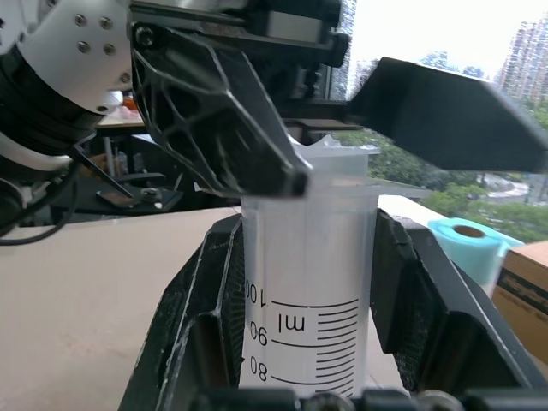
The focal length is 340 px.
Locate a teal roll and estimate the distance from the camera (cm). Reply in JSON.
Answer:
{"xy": [467, 240], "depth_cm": 45.9}

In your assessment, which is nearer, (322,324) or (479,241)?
(322,324)

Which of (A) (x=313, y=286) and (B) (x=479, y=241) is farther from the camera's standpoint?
(B) (x=479, y=241)

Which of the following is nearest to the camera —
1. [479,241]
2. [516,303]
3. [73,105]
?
[73,105]

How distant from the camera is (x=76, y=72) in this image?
0.565 feet

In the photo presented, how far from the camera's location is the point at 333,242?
3.12 inches

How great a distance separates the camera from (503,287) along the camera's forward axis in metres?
0.348

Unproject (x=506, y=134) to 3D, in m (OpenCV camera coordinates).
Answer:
(0.059, -0.018, 0.083)

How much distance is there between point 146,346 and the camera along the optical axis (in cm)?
5.8

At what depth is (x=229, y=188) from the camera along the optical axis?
8.9cm

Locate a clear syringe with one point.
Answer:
(308, 282)

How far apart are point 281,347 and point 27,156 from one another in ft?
0.645

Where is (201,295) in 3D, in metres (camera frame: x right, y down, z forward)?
(-0.013, 0.017, 0.064)

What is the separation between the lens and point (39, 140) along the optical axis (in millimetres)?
196

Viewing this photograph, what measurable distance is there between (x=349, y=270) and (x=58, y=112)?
18.5cm

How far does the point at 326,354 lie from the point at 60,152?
20.7 centimetres

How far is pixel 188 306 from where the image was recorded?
2.44 inches

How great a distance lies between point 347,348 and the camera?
3.39 inches
